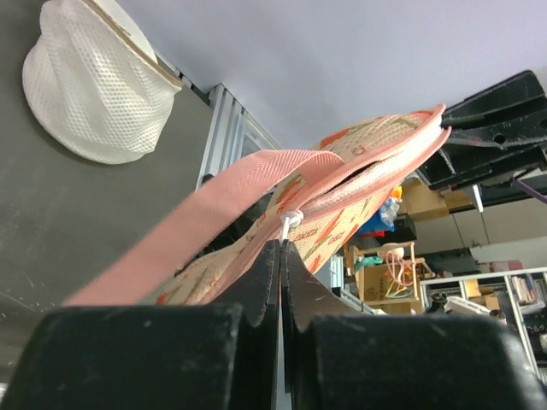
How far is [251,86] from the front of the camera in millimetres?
678

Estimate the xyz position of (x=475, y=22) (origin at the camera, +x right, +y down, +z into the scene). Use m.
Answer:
(0.319, -0.295, 0.532)

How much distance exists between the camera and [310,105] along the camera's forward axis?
2.344 ft

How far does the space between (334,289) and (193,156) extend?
52.8cm

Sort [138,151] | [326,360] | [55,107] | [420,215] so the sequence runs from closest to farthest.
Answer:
[326,360]
[55,107]
[138,151]
[420,215]

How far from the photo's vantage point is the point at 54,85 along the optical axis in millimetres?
345

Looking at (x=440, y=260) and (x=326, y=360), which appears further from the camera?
(x=440, y=260)

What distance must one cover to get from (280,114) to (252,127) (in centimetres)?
7.0

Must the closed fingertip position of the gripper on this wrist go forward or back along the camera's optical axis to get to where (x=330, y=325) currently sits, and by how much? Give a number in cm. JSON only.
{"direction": "back", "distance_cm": 11.6}

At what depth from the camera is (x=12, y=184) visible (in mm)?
328

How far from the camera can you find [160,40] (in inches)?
23.13

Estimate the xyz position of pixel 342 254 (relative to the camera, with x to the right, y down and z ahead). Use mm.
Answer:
(194, 146, 1009)

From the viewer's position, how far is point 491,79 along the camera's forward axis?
2.066 ft

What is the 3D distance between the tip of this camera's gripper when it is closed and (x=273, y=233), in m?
0.012

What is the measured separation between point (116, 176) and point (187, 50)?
1.002ft

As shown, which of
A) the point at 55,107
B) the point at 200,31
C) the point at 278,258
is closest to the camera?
the point at 278,258

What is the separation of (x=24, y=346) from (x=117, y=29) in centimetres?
31.3

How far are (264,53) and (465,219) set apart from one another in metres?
4.071

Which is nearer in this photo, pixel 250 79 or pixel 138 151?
pixel 138 151

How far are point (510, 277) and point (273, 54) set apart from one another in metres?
3.625

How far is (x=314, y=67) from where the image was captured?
62.7 centimetres

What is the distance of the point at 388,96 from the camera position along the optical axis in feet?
2.236

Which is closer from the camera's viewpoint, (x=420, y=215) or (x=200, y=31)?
(x=200, y=31)

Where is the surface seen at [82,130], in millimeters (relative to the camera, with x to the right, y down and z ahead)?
(-214, -83, 362)

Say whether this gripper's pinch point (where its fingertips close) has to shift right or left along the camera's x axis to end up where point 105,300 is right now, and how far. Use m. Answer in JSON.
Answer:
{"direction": "left", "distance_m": 0.085}

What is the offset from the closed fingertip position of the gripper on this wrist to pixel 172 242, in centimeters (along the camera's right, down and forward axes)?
(-5.4, -0.1, 1.7)

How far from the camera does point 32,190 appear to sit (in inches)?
13.48
